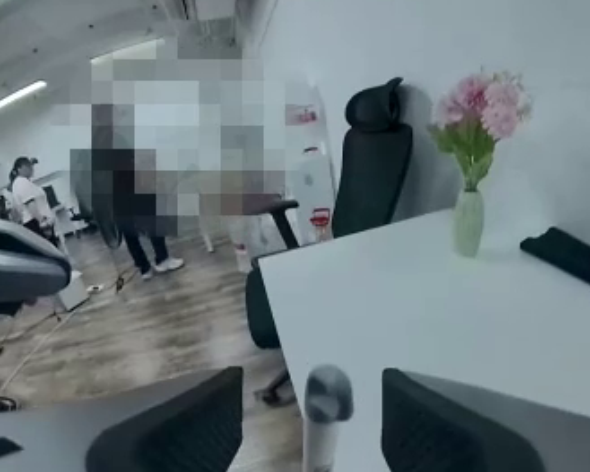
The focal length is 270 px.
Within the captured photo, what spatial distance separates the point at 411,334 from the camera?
1.073 feet

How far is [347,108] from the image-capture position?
100.6cm

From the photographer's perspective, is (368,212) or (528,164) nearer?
(528,164)

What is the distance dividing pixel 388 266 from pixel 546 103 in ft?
1.514

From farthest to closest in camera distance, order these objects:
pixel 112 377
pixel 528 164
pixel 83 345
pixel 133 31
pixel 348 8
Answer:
pixel 133 31 > pixel 83 345 > pixel 112 377 > pixel 348 8 > pixel 528 164

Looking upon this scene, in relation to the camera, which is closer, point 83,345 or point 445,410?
point 445,410

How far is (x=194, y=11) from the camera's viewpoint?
2692 millimetres

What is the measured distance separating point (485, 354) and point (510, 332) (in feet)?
0.188

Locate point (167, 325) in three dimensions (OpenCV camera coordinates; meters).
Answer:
(-0.878, 0.611, 1.714)

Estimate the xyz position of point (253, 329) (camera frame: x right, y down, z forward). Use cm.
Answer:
(-14.5, 32.2, 90.0)

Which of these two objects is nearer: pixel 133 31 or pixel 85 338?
pixel 85 338

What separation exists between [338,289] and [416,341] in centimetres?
17.3

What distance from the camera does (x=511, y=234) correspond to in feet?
1.656

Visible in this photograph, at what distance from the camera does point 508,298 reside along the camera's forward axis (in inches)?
13.23

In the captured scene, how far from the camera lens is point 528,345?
9.97 inches

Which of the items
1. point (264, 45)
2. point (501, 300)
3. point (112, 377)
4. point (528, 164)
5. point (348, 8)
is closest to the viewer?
point (501, 300)

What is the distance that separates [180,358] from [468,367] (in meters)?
1.527

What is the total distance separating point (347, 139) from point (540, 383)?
1.091m

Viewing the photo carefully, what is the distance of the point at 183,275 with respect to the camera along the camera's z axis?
2.400 m

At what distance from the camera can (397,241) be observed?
588mm

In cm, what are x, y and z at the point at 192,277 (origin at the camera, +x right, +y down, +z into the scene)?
(-91.6, 36.5, 232.5)

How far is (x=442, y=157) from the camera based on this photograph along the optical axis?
2.381 feet

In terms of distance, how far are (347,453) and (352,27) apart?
1331 millimetres
